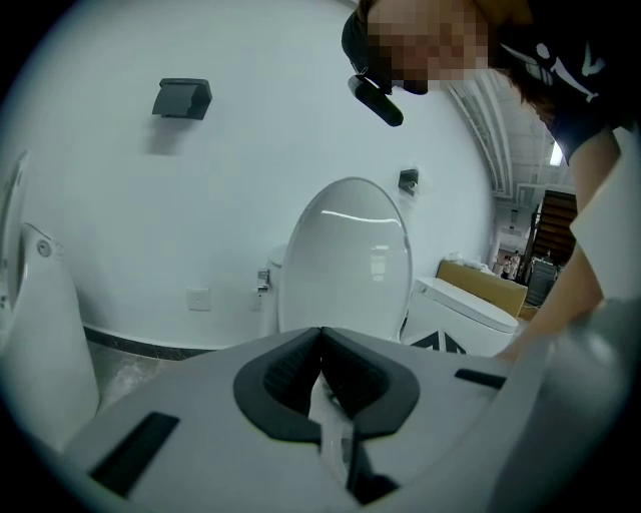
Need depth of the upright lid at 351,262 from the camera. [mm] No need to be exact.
Approx. 326 millimetres.
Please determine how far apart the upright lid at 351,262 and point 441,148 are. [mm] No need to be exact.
Approx. 1478 millimetres.
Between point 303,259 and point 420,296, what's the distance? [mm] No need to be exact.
Approx. 1007 millimetres.
